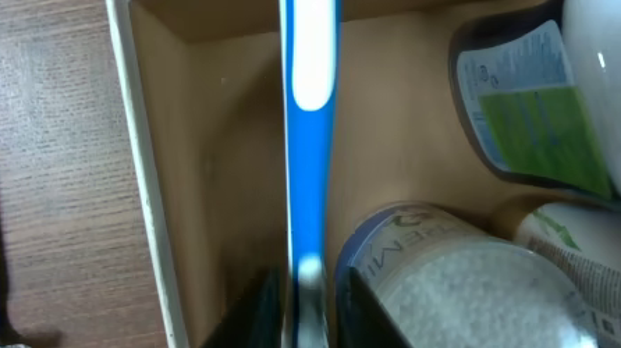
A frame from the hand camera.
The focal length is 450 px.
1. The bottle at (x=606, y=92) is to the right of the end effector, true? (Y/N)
Y
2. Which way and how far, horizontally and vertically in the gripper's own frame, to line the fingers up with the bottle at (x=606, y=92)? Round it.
right: 8 cm / up: 3 cm
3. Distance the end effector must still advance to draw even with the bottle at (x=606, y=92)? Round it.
approx. 4 cm
